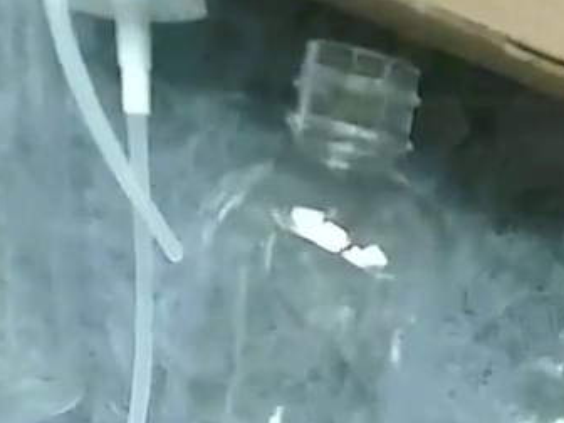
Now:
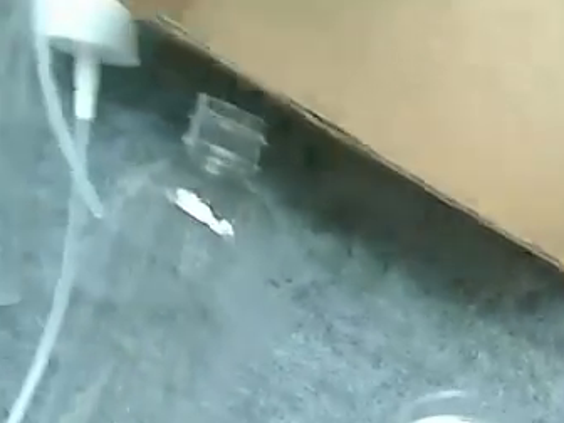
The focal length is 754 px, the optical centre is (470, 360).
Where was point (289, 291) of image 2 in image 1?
[471, 325]
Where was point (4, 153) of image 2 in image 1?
[25, 173]
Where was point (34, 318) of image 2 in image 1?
[109, 407]
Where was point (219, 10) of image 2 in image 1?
out of view
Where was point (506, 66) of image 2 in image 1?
out of view
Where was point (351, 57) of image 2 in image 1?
out of view
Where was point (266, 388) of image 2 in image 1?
out of view
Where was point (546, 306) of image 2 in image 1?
out of view
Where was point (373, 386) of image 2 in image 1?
out of view
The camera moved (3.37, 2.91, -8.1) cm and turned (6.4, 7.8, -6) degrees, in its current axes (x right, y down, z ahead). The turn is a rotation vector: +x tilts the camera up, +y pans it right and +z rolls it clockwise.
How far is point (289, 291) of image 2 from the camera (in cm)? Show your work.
Match in image 1: (471, 325)
Lens distortion: small
With the camera's turn undone = (471, 325) rotated by (-6.4, -7.8, 6) degrees = (367, 404)
Parallax in y = 404 − 291 = 113 px
Pixels from centre = 404 − 360 = 44 px
Depth = (focal length × move down − pixels from centre × move ahead) ÷ parallax = (754 × 2.91 − 44 × (-8.1)) ÷ 113 = (2194.14 − (-356.4)) ÷ 113 = 2550.54 ÷ 113 = 22.6 cm
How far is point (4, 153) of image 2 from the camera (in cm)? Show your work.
Match in image 1: (25, 173)
Lens distortion: small
With the camera's turn undone = (25, 173) rotated by (-6.4, -7.8, 6) degrees = (-92, 193)
Parallax in x = -92 − 4 = -96 px
Pixels from centre = -92 − 470 = -562 px
Depth = (focal length × move right − pixels from centre × move ahead) ÷ parallax = (754 × 3.37 − (-562) × (-8.1)) ÷ (-96) = (2540.98 − 4552.2) ÷ (-96) = -2011.22 ÷ (-96) = 21.0 cm
